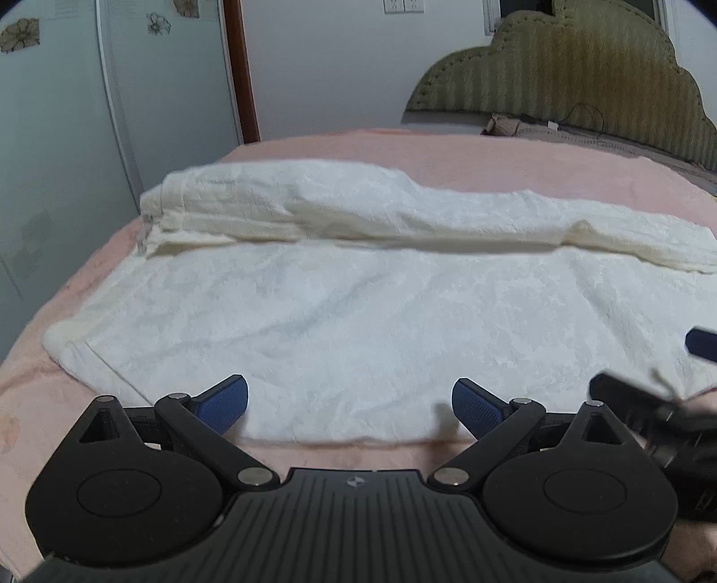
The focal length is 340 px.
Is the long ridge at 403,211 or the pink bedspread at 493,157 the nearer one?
The long ridge sits closer.
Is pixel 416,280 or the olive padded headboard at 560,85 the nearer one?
Pixel 416,280 sits closer.
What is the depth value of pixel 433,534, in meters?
I'd say 0.05 meters.
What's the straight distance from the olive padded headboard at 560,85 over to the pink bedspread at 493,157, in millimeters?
About 1040 millimeters.
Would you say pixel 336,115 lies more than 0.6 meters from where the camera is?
Yes.
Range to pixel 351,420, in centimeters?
Somewhere near 15 centimeters.
